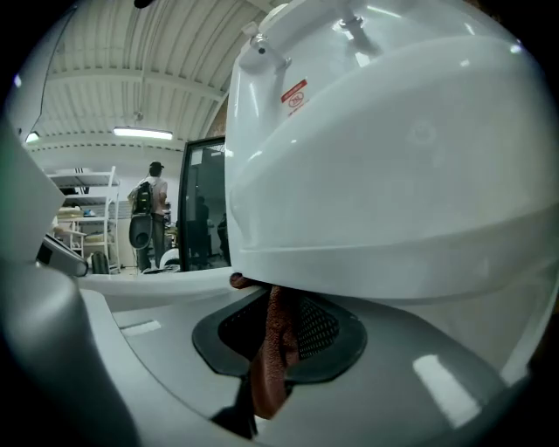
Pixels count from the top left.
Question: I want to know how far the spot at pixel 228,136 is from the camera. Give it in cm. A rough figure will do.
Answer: 15 centimeters.

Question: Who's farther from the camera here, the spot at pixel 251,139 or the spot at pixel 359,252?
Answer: The spot at pixel 251,139.

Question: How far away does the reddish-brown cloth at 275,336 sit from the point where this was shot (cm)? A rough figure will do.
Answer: 8 centimeters.

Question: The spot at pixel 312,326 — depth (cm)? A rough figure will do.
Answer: 7 centimeters.

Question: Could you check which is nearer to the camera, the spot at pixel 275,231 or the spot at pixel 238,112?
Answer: The spot at pixel 275,231.

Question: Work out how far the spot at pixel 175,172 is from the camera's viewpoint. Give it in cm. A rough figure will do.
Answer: 279 centimeters.

